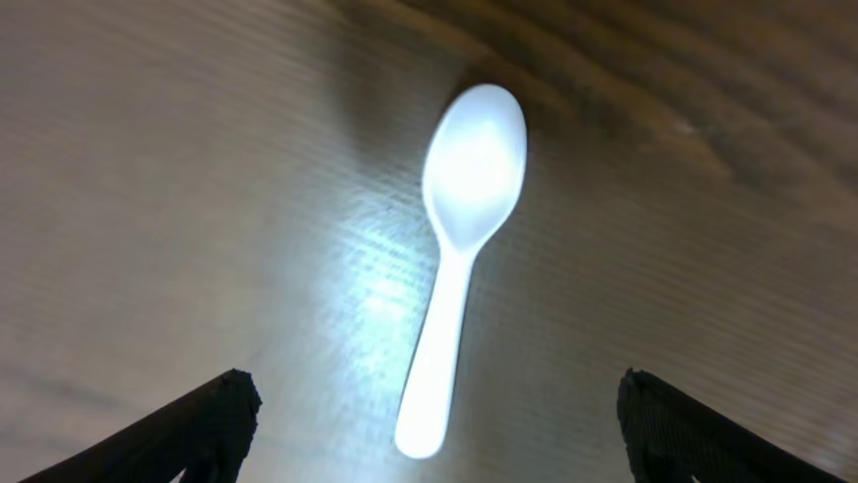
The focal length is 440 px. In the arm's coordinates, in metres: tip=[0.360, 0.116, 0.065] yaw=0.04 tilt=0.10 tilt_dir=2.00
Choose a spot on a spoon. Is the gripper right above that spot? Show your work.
Spoon: pixel (477, 148)
Spot straight below the gripper: (437, 263)
Gap right in the picture ~ 0.013 m
Gap up in the picture ~ 0.044 m
Picture right, in the arm's axes = (cos(yaw), sin(yaw)) = (cos(0.04), sin(0.04)) = (0.999, 0.040)
Picture up, in the arm's axes = (-sin(yaw), cos(yaw)) = (-0.040, 0.999)
Move = gap right * picture right + gap up * picture up = 0.013 * (0.999, 0.040) + 0.044 * (-0.040, 0.999) = (0.011, 0.044) m
New position = tip + move = (0.360, 0.116) + (0.011, 0.044) = (0.371, 0.160) m
Distance to move = sqrt(0.011**2 + 0.044**2) = 0.045 m
Lined up (within 0.02 m)? 0.045 >= 0.02, so no
